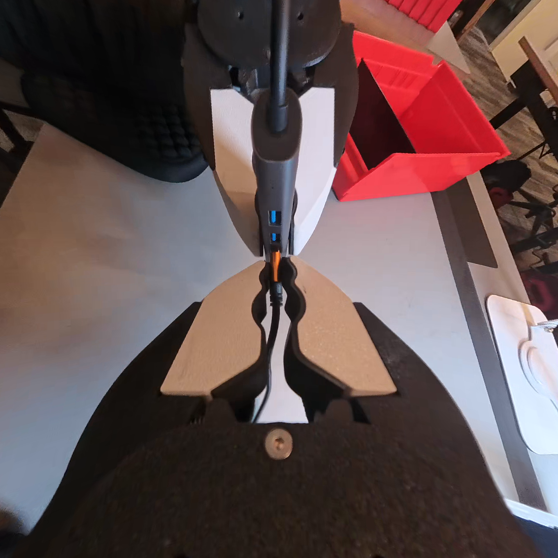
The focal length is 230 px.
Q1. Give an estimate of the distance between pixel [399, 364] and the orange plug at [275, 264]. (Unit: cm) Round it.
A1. roughly 7 cm

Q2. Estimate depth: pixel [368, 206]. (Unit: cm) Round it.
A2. Roughly 37 cm.

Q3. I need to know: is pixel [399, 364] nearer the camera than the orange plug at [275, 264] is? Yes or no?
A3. yes

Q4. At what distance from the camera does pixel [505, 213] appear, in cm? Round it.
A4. Approximately 213 cm.

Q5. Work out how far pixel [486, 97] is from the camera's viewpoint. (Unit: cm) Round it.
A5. 310 cm, roughly.

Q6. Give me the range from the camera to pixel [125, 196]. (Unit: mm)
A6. It's roughly 238 mm from the lens.

